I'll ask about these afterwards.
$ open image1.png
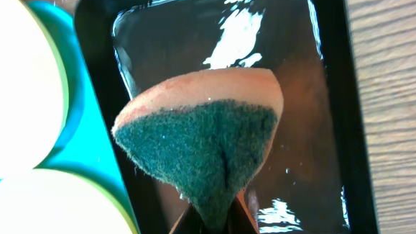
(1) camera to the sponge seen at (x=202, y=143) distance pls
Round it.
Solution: 7 centimeters
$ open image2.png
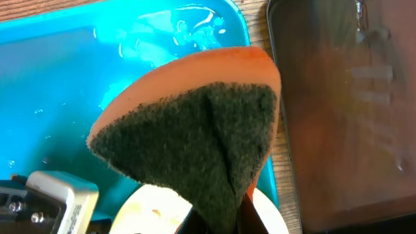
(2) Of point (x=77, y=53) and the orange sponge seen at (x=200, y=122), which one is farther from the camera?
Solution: point (x=77, y=53)
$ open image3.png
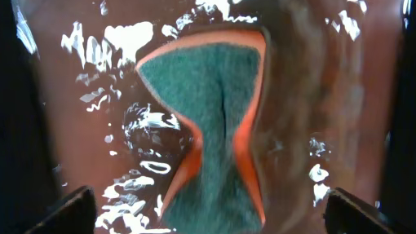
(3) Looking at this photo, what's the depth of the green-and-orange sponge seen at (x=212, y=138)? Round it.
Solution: 10 centimeters
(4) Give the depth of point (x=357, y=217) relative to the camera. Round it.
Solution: 8 centimeters
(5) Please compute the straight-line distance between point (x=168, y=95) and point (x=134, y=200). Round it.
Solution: 8 centimeters
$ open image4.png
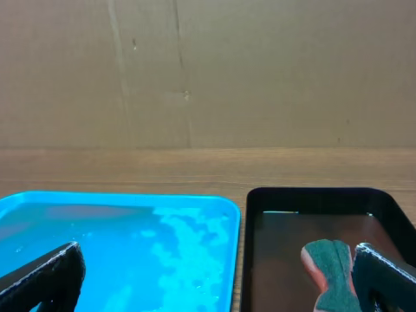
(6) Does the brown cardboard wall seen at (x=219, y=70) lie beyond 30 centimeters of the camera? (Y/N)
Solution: Y
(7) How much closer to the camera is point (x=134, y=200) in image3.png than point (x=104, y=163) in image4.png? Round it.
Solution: 49 centimeters
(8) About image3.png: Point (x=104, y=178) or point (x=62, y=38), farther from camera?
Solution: point (x=104, y=178)
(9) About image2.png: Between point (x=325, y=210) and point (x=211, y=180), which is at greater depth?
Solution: point (x=325, y=210)
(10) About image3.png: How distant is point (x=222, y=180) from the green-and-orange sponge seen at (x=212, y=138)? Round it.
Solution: 2 centimeters
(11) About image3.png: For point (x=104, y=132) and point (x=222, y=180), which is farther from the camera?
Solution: point (x=104, y=132)
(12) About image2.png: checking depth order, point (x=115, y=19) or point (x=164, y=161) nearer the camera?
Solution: point (x=164, y=161)
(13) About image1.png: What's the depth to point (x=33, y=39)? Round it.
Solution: 20 centimeters
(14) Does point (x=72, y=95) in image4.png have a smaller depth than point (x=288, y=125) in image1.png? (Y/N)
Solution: N
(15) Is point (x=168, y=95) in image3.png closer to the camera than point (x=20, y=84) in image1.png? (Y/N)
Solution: Y
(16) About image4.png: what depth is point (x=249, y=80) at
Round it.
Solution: 59 centimeters
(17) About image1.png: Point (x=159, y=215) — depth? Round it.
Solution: 23 centimeters
